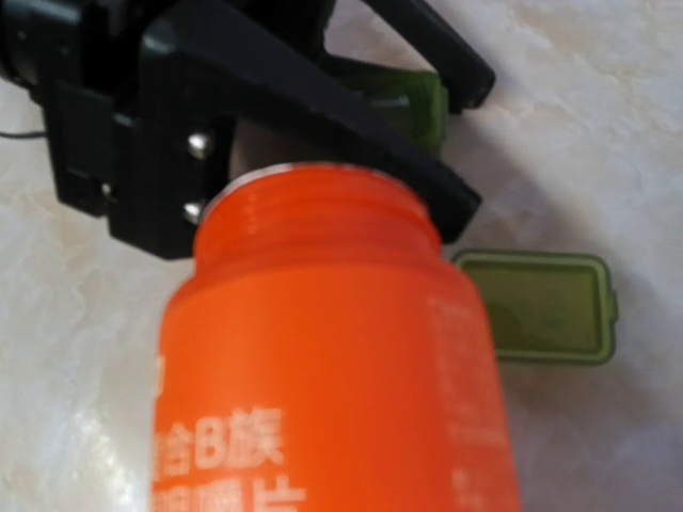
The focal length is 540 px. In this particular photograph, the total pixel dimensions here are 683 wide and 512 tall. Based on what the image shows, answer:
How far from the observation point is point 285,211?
0.241 ft

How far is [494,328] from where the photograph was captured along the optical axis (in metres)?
0.128

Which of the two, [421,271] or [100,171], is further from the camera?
[100,171]

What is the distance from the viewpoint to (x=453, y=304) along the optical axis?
0.067 metres

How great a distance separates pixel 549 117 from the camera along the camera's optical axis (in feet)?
0.561

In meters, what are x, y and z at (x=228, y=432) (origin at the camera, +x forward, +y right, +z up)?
(0.056, -0.011, -0.019)

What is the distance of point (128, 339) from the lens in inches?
6.76

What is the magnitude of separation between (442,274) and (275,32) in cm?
12.7

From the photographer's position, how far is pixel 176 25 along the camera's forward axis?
0.301ft

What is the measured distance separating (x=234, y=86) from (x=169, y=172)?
0.088ft

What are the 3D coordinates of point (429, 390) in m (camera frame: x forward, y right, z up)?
(0.059, 0.010, -0.015)

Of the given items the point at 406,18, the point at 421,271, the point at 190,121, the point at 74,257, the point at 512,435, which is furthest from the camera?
the point at 74,257

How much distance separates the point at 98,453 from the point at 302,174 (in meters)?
0.129

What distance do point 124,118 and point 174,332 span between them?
59 mm

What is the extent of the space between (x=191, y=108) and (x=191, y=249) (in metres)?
0.044

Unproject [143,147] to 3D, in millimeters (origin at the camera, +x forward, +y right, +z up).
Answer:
(109, -40, 23)

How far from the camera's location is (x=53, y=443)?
6.36 inches

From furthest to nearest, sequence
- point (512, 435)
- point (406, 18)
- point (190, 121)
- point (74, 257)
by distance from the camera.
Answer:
1. point (74, 257)
2. point (406, 18)
3. point (512, 435)
4. point (190, 121)

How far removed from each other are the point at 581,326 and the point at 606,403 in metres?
0.026

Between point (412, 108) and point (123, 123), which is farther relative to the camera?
point (412, 108)

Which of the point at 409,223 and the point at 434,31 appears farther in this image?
the point at 434,31

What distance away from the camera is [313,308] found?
0.060 m

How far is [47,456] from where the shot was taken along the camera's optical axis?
0.526ft
